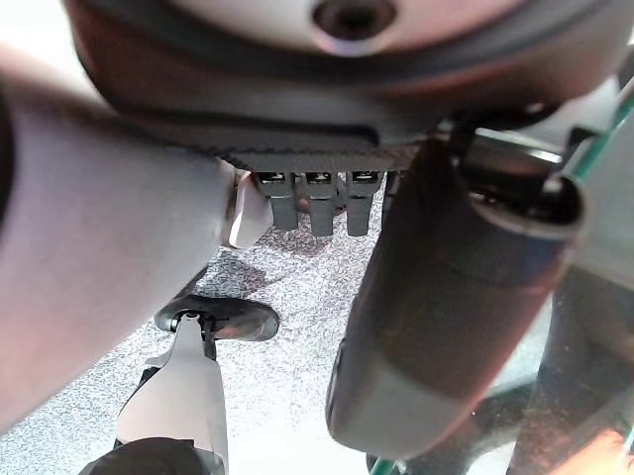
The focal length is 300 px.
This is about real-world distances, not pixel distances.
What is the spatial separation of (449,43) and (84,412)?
0.84 m

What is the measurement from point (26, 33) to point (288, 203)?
13.3 centimetres

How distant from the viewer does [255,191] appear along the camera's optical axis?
16.2 cm

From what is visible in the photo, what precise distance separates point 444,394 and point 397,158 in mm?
55

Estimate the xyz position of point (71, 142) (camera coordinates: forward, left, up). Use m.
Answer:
(0.056, 0.049, 0.020)

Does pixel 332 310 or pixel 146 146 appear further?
pixel 332 310

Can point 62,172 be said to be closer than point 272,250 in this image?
Yes

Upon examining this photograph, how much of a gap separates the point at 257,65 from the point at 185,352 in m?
0.42

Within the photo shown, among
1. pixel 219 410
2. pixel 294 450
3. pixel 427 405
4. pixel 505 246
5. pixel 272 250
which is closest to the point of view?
pixel 505 246

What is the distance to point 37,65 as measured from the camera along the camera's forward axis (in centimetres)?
5.7

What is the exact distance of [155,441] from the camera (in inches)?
9.67

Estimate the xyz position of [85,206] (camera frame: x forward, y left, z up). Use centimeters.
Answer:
(6.3, 5.1, 0.9)

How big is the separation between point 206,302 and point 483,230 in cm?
53.9

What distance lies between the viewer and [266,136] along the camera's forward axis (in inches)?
2.58

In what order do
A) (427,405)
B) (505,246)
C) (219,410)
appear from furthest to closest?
1. (219,410)
2. (427,405)
3. (505,246)

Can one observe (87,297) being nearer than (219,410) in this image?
Yes

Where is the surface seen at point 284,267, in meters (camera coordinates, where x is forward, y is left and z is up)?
(0.537, 0.085, -0.034)

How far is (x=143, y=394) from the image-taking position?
0.31 m

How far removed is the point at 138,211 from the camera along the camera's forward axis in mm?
76

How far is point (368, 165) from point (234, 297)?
507mm

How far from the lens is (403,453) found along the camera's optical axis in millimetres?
83

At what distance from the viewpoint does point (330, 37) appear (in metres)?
0.04

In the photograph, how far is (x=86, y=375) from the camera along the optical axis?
0.58m
